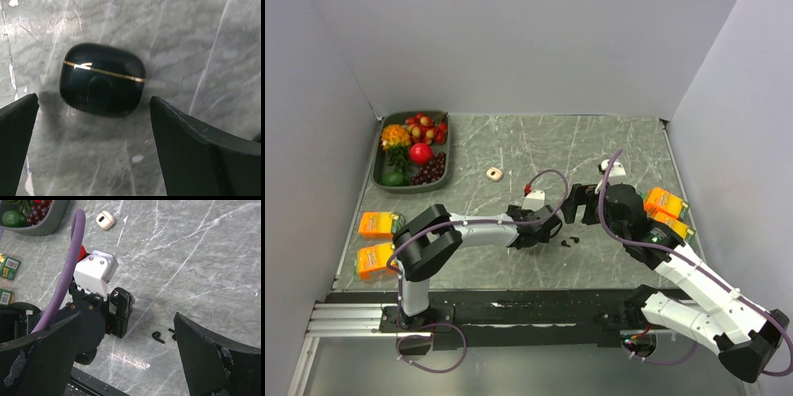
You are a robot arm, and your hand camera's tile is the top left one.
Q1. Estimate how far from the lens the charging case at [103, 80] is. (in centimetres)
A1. 13.4 cm

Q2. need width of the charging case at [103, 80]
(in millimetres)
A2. 53 mm

